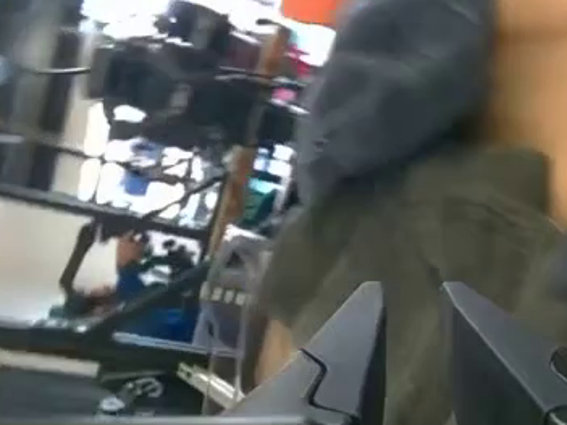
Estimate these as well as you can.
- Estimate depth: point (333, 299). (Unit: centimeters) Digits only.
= 33
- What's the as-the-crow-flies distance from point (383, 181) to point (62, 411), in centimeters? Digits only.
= 315
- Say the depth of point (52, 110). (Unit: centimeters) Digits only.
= 367
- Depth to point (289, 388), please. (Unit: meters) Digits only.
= 0.06
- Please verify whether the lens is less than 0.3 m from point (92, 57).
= no
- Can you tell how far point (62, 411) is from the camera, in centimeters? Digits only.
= 301
